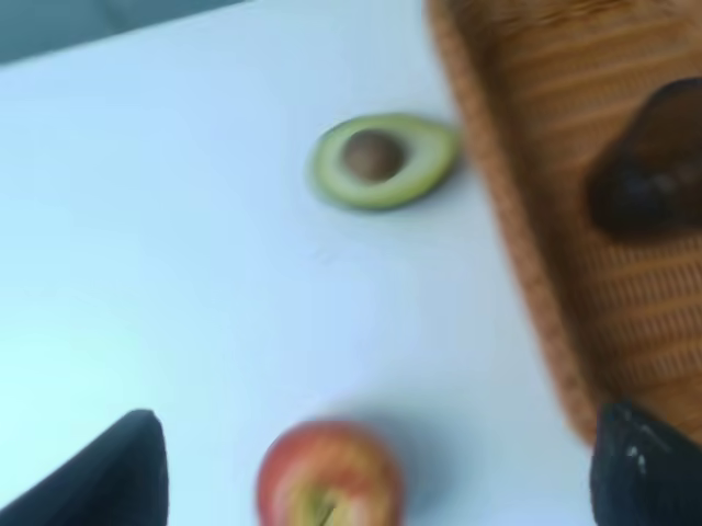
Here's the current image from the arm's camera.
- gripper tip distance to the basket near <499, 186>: 247 mm
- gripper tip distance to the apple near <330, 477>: 209 mm
